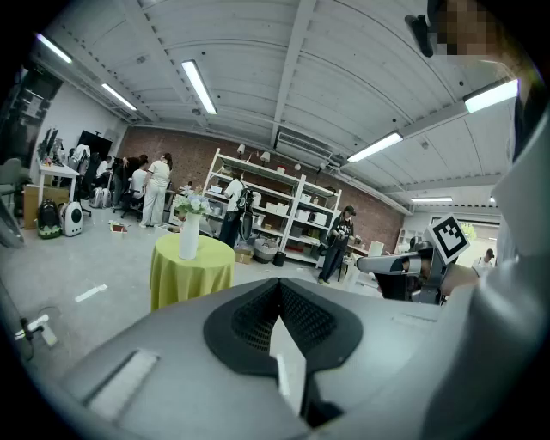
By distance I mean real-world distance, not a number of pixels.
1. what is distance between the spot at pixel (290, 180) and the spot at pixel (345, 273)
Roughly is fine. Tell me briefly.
That's roughly 2.6 m.
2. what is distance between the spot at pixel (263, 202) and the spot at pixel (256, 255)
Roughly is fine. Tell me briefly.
That's roughly 1.4 m.
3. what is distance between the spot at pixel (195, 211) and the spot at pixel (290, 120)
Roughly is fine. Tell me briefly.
That's roughly 2.6 m.
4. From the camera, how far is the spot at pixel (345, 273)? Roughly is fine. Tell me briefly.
About 2.9 m from the camera.
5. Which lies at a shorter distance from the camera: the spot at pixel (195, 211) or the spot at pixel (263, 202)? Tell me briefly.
That's the spot at pixel (195, 211).
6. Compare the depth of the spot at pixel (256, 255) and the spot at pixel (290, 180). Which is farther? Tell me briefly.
The spot at pixel (290, 180) is the farther one.
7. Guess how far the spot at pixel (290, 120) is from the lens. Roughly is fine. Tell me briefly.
Roughly 2.2 m from the viewpoint.
